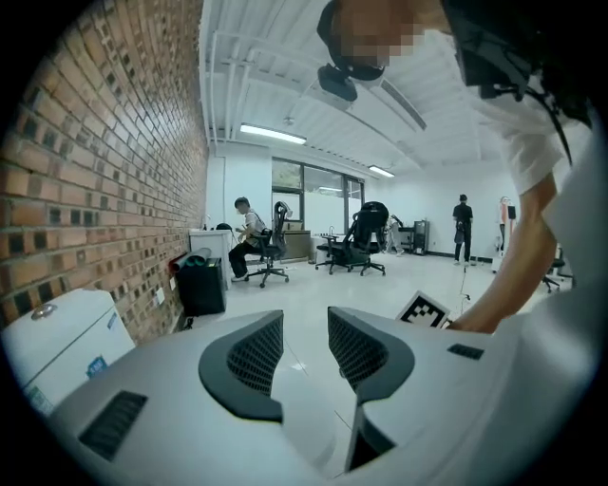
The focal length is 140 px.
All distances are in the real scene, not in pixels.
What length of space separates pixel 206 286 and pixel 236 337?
1419 mm

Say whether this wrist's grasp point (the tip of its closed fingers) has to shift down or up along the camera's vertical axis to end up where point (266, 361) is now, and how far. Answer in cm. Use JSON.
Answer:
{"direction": "down", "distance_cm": 4.0}

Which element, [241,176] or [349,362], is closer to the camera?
[349,362]

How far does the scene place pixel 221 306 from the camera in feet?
3.93

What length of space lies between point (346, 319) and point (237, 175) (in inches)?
133.59

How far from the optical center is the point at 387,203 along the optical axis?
14.633ft

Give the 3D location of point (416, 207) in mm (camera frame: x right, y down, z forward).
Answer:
(3438, -962, 3756)

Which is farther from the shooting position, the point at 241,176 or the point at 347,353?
the point at 241,176

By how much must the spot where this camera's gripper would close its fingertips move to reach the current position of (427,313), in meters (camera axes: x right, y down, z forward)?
(0.176, 0.061, 0.052)

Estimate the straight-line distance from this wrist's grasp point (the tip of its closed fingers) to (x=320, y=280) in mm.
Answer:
2179

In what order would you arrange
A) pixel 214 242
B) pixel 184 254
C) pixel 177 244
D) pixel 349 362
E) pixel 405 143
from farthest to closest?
pixel 405 143, pixel 214 242, pixel 184 254, pixel 177 244, pixel 349 362

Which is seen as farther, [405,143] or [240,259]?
[405,143]

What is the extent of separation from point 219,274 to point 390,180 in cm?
534.9

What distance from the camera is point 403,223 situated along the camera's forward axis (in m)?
4.11

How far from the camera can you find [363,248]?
2352 mm

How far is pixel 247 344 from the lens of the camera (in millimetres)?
72

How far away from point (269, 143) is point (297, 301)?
3.35 metres

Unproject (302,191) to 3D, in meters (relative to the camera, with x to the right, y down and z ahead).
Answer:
(-0.089, -1.294, 3.817)

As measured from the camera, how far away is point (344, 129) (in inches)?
101.36

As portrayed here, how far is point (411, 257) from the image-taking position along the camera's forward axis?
3.46 metres

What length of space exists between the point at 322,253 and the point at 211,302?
2146 mm

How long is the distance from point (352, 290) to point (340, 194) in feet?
11.37

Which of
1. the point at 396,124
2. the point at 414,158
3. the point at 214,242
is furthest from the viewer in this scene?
the point at 414,158

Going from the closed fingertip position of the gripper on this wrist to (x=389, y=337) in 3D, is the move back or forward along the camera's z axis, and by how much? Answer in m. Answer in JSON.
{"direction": "back", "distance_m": 0.051}

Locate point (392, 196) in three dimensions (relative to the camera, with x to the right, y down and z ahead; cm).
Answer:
(292.8, -139.6, 430.1)

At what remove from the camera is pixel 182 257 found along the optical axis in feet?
3.60

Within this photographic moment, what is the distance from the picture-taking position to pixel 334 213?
14.351 ft
